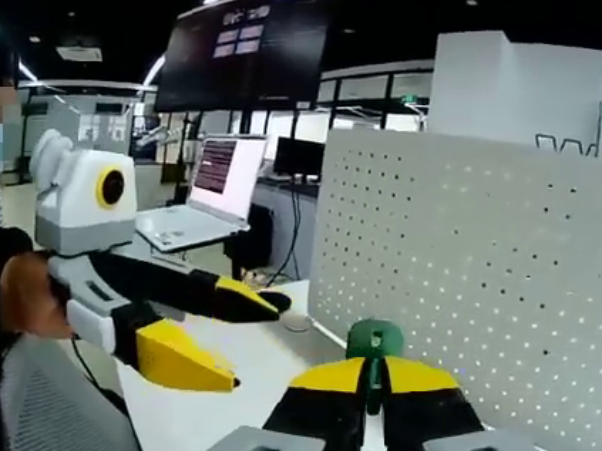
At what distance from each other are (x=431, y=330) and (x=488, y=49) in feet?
9.74

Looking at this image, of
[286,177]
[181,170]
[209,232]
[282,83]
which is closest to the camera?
[282,83]

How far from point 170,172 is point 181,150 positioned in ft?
1.67

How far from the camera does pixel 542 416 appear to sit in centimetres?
22.2

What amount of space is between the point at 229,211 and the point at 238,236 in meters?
0.10

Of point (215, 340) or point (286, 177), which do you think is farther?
point (286, 177)

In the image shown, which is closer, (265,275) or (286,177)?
(265,275)

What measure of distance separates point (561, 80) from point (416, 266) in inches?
108.69

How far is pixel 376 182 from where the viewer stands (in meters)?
0.43

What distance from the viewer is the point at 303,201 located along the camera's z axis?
250.7cm

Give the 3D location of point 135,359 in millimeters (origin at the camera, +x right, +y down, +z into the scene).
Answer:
(-67, 50, 96)

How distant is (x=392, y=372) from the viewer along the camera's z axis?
0.299ft

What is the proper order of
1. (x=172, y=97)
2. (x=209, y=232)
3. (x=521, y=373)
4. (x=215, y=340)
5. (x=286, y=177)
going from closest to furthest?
1. (x=521, y=373)
2. (x=215, y=340)
3. (x=209, y=232)
4. (x=172, y=97)
5. (x=286, y=177)

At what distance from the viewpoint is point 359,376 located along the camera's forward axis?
8.8 centimetres

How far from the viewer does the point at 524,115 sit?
197.3 cm

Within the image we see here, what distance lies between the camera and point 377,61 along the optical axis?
3.70 metres

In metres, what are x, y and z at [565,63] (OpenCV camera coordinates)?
(2.245, -1.477, 1.595)

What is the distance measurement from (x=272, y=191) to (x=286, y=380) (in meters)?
2.47

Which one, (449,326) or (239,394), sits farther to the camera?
(239,394)

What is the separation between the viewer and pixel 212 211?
877 millimetres

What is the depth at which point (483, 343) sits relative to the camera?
297 mm

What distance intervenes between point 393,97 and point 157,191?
3.68 m

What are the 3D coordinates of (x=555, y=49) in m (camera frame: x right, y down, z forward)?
(2.206, -1.649, 1.642)
